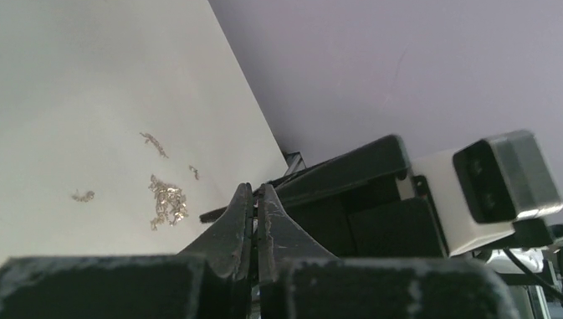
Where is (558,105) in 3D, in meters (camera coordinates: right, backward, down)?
(0.483, -0.650, -0.094)

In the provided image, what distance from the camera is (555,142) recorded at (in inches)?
26.96

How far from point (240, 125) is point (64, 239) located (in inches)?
15.54

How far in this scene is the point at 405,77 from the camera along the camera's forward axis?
0.711 m

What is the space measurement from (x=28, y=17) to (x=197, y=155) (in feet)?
0.960

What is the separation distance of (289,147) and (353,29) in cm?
31.8

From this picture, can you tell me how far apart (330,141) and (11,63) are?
629 millimetres

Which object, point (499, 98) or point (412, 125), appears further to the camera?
point (412, 125)

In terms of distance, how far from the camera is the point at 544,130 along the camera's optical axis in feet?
2.229

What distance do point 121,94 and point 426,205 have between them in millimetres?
423

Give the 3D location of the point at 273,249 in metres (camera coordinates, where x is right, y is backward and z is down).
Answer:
(-0.002, -0.082, 0.020)

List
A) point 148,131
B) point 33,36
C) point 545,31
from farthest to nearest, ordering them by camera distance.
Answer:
point 545,31 > point 148,131 > point 33,36

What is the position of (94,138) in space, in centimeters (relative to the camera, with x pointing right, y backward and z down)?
(-23.3, -43.4, -2.6)

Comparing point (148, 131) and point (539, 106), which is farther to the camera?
point (539, 106)

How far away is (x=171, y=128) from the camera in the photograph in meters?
0.547

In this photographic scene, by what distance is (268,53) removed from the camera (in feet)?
2.546

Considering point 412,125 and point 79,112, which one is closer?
point 79,112

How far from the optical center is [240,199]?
12.2 cm

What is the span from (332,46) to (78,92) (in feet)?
1.592

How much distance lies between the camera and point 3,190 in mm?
338

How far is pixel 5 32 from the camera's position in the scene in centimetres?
36.5

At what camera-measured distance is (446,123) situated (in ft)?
2.401

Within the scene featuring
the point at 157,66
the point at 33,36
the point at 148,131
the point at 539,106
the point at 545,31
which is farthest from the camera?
the point at 539,106
